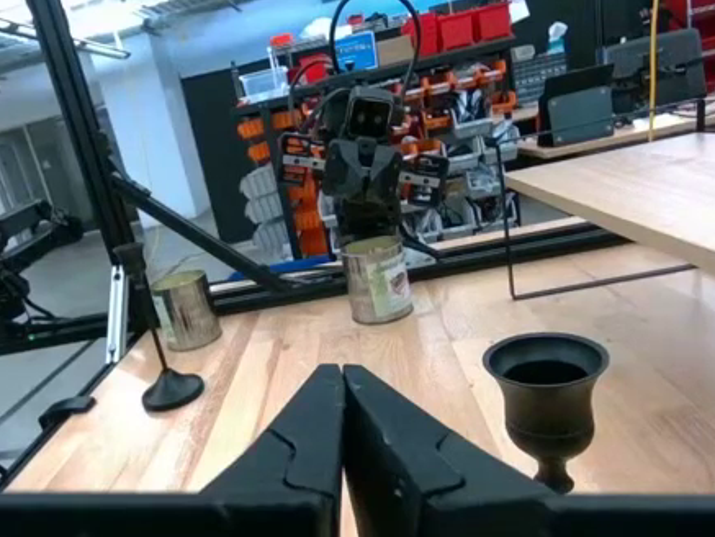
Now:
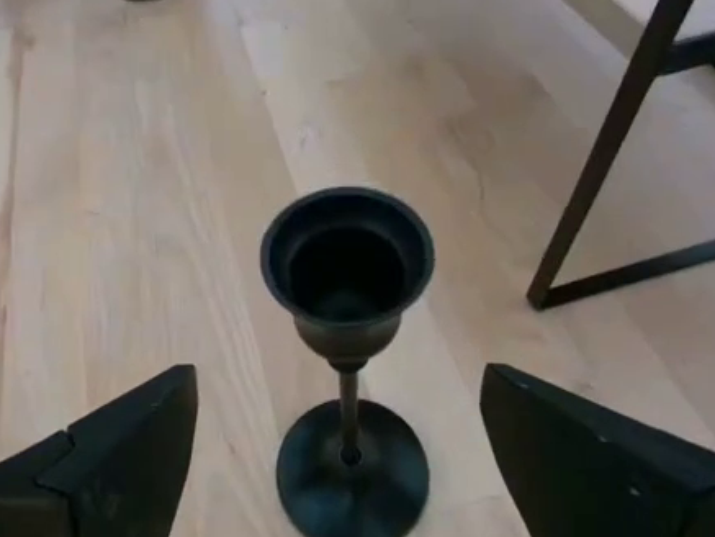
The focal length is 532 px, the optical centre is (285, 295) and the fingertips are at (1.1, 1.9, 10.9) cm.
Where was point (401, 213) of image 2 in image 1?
[586, 344]
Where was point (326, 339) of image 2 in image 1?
[530, 407]
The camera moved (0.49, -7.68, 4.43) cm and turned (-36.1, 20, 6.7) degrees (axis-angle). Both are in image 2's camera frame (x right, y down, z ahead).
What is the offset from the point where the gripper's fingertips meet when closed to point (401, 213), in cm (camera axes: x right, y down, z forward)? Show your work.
In image 1: (586, 344)
Lens distortion: small
Corrected for the turn = (586, 344) rotated by (36.1, -20, -6.7) degrees = (381, -36)
Shift in y = -36 − 213 = -249 px
Pixels from centre = -36 − 295 = -331 px
Depth = (focal length × move down − pixels from centre × move ahead) ÷ shift = (532 × (-7.68) − (-331) × 4.43) ÷ (-249) = (-4085.76 − (-1466.33)) ÷ (-249) = -2619.43 ÷ (-249) = 10.5 cm
Right of the camera = (x − centre x) × depth ÷ focal length = (401 − 285) × 10.5 ÷ 532 = 2.3 cm
Down from the camera = (y − centre y) × depth ÷ focal length = (213 − 295) × 10.5 ÷ 532 = -1.6 cm
Offset = (right, down, depth) − fingertips = (2.3, -1.6, 10.5) − (1.1, 1.9, 10.9) = (1.2, -3.5, -0.4) cm
Between the fingers? no
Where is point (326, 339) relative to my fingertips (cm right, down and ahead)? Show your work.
In image 1: (530, 407)
Lens distortion: small
Corrected for the turn = (530, 407) rotated by (36.1, -20, -6.7) degrees = (326, 39)
Shift in y = 39 − 339 = -300 px
Pixels from centre = 39 − 295 = -256 px
Depth = (focal length × move down − pixels from centre × move ahead) ÷ shift = (532 × (-7.68) − (-256) × 4.43) ÷ (-300) = (-4085.76 − (-1134.08)) ÷ (-300) = -2951.68 ÷ (-300) = 9.8 cm
Right of the camera = (x − centre x) × depth ÷ focal length = (326 − 285) × 9.8 ÷ 532 = 0.8 cm
Down from the camera = (y − centre y) × depth ÷ focal length = (339 − 295) × 9.8 ÷ 532 = 0.8 cm
Offset = (right, down, depth) − fingertips = (0.8, 0.8, 9.8) − (1.1, 1.9, 10.9) = (-0.3, -1.1, -1.1) cm
Between the fingers? maybe
